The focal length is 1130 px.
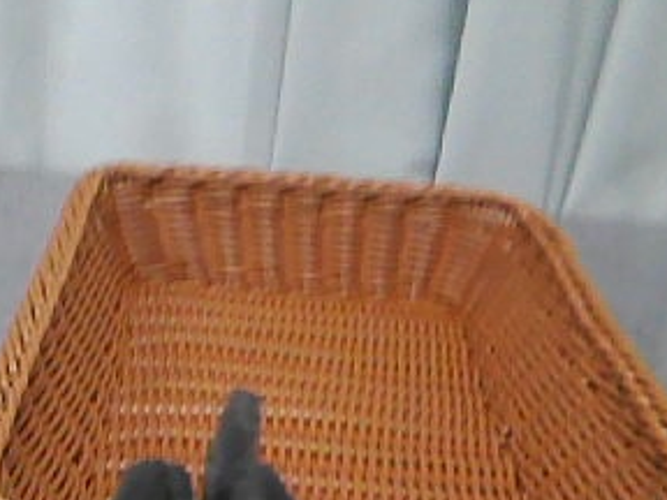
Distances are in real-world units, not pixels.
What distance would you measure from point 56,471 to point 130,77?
0.429 metres

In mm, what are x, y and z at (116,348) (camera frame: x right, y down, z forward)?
(-99, 45, 513)

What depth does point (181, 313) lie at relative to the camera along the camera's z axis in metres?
0.567

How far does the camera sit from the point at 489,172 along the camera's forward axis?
812 millimetres

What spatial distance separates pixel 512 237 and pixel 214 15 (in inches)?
11.15

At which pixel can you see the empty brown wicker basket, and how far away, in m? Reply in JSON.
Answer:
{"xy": [582, 480], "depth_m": 0.434}

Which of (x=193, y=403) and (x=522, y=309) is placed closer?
(x=193, y=403)

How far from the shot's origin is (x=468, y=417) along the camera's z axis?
1.667 feet

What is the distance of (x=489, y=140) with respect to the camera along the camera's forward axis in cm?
80.1

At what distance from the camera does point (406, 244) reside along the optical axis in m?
0.615

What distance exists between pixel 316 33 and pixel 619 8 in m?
0.200

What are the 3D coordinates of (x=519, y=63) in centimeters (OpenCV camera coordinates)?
(12.3, -12.4, 78.1)

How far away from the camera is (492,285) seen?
586 millimetres

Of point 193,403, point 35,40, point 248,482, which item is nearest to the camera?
point 248,482

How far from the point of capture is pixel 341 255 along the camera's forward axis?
61.3 centimetres

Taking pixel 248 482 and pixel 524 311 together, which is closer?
pixel 248 482

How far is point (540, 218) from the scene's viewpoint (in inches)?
23.40

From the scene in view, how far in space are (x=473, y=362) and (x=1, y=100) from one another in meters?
0.393
